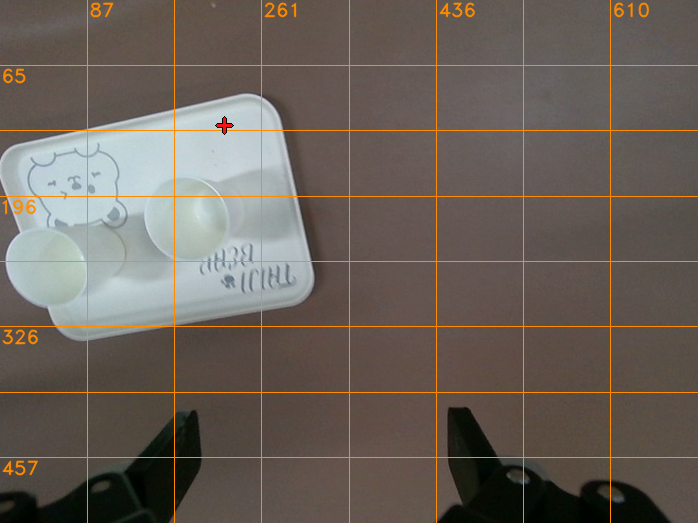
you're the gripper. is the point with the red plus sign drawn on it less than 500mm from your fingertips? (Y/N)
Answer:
Y
